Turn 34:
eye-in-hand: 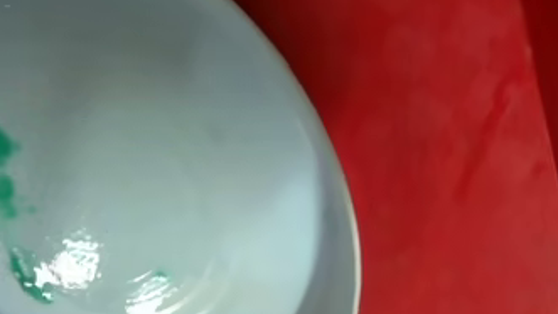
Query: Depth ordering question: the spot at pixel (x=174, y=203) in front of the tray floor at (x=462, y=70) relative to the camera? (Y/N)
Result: N
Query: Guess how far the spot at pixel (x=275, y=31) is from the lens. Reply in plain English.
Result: The camera sees the spot at pixel (x=275, y=31) at a depth of 15 centimeters.
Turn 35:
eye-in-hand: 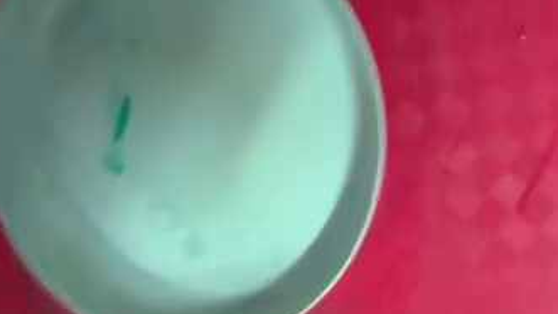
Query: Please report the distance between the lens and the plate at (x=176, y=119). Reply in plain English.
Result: The estimated depth of the plate at (x=176, y=119) from the camera is 25 centimeters.
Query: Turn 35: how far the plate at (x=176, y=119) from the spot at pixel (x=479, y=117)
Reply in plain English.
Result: The segment joining the plate at (x=176, y=119) and the spot at pixel (x=479, y=117) has a length of 13 centimeters.
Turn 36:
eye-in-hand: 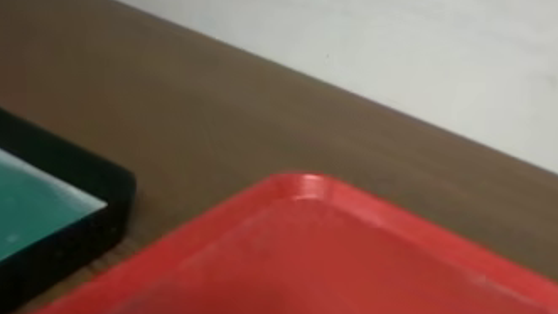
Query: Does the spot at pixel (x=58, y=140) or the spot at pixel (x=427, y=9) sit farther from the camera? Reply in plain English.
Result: Depth comparison of the spot at pixel (x=58, y=140) and the spot at pixel (x=427, y=9): the farther is the spot at pixel (x=427, y=9).
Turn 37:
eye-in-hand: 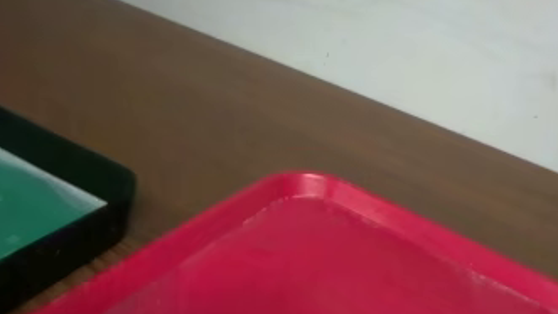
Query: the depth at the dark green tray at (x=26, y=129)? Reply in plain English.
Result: In camera coordinates, the dark green tray at (x=26, y=129) has a depth of 43 centimeters.
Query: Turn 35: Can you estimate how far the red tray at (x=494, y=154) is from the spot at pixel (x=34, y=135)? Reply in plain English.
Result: From the spot at pixel (x=34, y=135) to the red tray at (x=494, y=154) it is 21 centimeters.
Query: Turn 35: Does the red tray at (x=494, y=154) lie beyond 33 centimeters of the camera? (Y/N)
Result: N
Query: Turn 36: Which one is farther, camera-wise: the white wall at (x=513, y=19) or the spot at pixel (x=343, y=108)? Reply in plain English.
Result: Of the white wall at (x=513, y=19) and the spot at pixel (x=343, y=108), the camera is farther from the spot at pixel (x=343, y=108).
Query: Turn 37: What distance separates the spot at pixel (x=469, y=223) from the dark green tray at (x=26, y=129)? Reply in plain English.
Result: A straight line from the spot at pixel (x=469, y=223) to the dark green tray at (x=26, y=129) would be 36 centimeters long.
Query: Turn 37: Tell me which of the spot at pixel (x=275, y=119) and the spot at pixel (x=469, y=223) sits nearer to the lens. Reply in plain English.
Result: Out of the spot at pixel (x=275, y=119) and the spot at pixel (x=469, y=223), closest to the camera is the spot at pixel (x=469, y=223).
